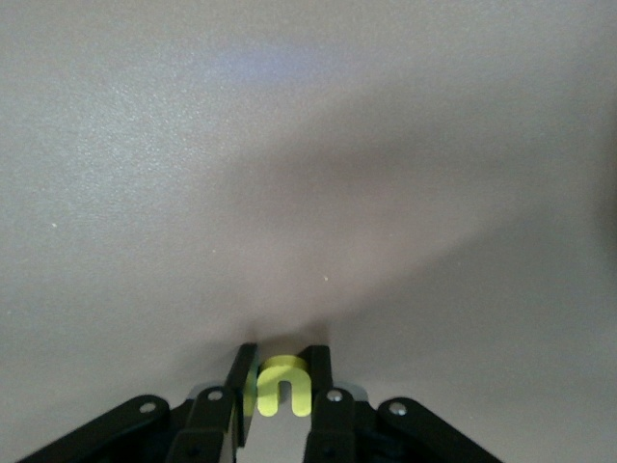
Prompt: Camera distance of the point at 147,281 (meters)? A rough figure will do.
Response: 0.15

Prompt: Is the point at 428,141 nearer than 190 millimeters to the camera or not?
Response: Yep.

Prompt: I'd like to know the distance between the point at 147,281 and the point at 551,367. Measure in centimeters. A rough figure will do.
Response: 17

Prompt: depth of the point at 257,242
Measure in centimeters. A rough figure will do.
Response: 15

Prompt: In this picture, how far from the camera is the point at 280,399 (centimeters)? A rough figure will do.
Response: 16

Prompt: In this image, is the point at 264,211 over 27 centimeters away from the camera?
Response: Nope.

